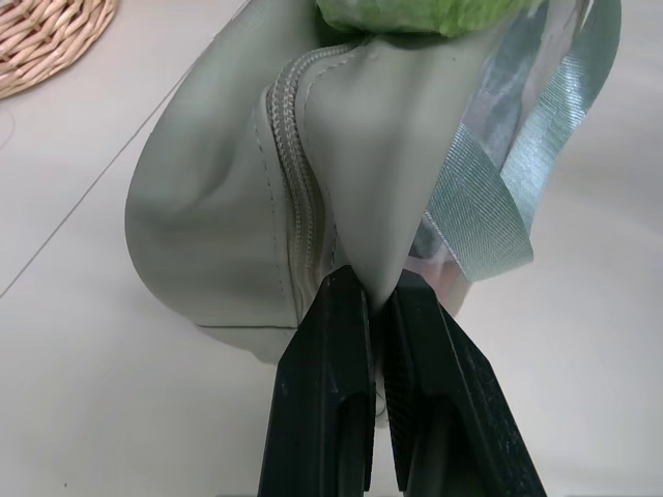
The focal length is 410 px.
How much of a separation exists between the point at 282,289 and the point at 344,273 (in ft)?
0.103

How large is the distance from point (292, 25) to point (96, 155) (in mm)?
242

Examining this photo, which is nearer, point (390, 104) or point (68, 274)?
point (390, 104)

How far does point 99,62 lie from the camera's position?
323 mm

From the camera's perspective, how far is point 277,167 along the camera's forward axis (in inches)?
3.44

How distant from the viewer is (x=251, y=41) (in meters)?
0.097

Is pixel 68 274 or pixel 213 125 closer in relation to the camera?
pixel 213 125

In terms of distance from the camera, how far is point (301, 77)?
0.085m

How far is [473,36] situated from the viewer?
80 mm

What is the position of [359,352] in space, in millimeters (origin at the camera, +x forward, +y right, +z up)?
(65, 5, -16)

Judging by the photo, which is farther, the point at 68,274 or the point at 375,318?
the point at 68,274

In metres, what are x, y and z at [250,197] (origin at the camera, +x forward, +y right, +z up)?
(0.093, -0.018, 0.012)

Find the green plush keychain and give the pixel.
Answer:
(415, 11)

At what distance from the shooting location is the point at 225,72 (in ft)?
0.312

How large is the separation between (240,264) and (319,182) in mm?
34

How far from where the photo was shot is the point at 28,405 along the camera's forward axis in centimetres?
21.7

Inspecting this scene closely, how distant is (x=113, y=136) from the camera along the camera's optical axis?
0.289m

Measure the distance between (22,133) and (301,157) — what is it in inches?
12.48
